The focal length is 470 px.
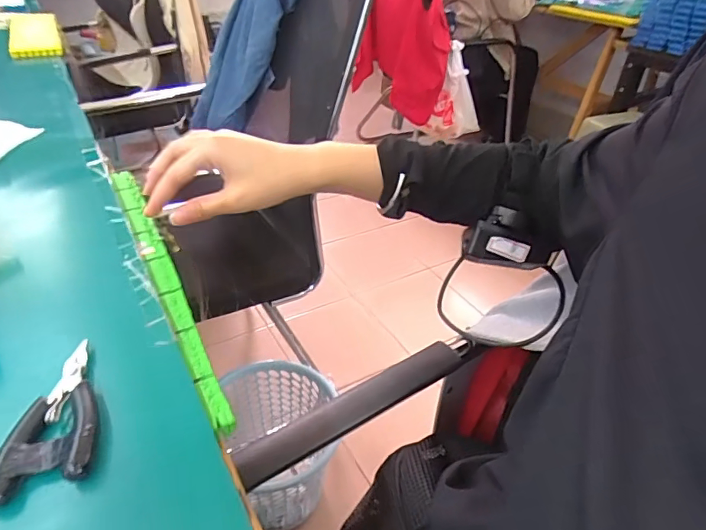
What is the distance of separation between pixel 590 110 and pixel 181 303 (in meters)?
2.333

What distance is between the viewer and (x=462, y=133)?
87.63 inches

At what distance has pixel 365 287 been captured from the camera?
64.93 inches

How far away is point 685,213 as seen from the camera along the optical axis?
0.234 meters

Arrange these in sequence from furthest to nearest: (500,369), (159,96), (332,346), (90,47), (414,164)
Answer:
(90,47), (332,346), (159,96), (500,369), (414,164)

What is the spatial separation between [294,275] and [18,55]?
0.668 m

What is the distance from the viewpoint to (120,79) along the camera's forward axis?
6.470 feet

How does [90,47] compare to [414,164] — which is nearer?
[414,164]

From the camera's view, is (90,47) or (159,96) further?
(90,47)

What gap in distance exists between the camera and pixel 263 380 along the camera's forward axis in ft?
3.322

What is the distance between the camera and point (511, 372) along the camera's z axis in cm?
55.5

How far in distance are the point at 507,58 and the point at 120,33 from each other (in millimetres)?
1715

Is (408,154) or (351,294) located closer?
(408,154)

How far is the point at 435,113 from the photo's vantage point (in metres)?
2.070

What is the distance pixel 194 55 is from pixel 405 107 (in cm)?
85.7

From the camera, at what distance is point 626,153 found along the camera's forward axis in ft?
0.980

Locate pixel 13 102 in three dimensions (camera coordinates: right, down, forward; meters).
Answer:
(-0.500, -0.240, 0.698)

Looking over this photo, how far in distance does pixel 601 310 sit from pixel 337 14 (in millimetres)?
776

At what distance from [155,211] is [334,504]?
0.805 m

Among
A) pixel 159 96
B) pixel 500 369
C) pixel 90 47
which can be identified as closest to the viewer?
pixel 500 369

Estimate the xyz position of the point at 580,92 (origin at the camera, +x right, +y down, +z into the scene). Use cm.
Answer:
(120.5, -91.3, 250.8)

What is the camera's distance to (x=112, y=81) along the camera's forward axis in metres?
1.994

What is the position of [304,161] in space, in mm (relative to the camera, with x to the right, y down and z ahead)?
(-39, -84, 386)
